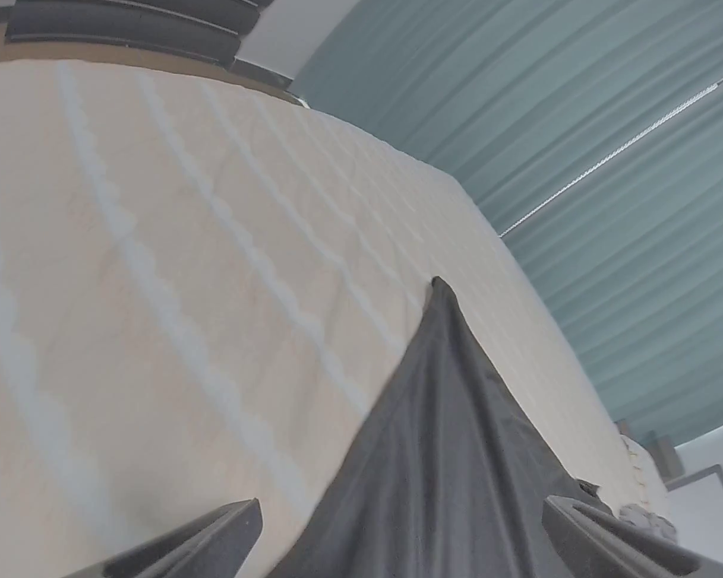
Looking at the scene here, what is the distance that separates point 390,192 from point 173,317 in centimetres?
44.2

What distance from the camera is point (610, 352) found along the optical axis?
132.7 cm

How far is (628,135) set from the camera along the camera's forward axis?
1.124m

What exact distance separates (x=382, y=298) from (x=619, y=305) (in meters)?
1.624

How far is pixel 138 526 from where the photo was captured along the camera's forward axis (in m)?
0.083

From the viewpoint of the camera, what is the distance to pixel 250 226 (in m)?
0.238

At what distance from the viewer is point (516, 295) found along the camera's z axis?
78.8cm

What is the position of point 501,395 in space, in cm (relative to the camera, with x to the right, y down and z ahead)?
(17.3, 12.8, 34.2)

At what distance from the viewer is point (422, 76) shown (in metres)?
1.620

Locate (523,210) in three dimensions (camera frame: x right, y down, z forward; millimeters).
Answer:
(809, -429, 1464)

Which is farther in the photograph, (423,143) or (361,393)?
(423,143)

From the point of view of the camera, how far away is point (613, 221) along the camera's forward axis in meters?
1.236

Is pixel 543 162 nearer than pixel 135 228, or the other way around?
pixel 135 228

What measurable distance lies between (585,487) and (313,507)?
1.652 feet

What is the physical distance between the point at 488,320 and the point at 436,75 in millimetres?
1685

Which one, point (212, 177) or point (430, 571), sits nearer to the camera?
point (430, 571)

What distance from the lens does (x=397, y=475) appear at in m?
0.169

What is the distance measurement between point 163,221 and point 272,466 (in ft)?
0.534

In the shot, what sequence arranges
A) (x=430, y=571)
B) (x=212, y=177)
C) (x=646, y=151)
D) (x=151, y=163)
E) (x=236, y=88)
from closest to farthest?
(x=430, y=571) → (x=151, y=163) → (x=212, y=177) → (x=236, y=88) → (x=646, y=151)

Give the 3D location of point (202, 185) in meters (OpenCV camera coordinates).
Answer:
(-0.123, -0.083, 0.228)

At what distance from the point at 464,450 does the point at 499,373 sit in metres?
0.199

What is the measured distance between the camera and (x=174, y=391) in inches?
5.11

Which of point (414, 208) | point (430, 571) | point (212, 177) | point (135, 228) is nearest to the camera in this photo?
point (430, 571)
